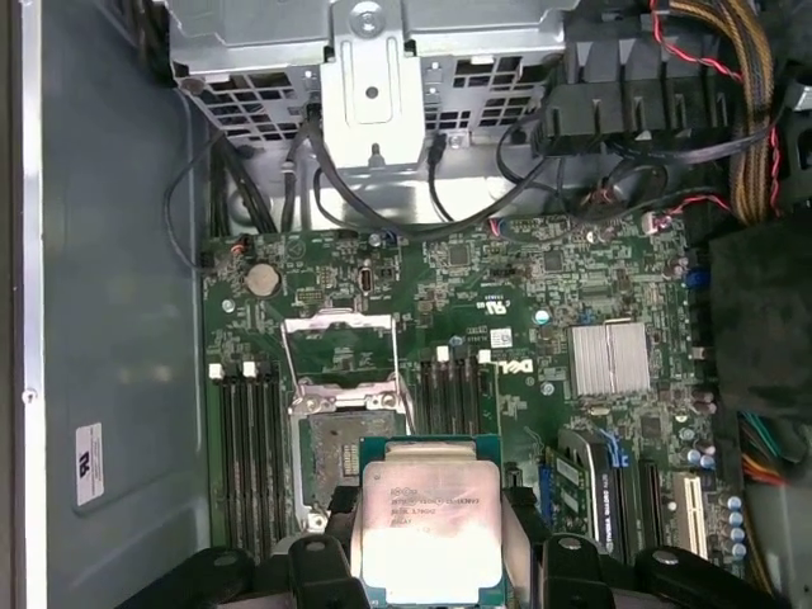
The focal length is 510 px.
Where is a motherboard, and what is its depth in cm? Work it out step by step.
Position in the image: (537, 333)
Endpoints: (207, 395), (712, 395)
Span in pixels = 712 - 207 = 505 px
Physical span: about 30.4 cm
Distance = focal length * physical span / span in pixels = 510 * 30.4 / 505 = 30.7 cm
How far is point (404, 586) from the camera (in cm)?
15.2
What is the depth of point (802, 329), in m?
0.223
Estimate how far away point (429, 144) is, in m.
0.330
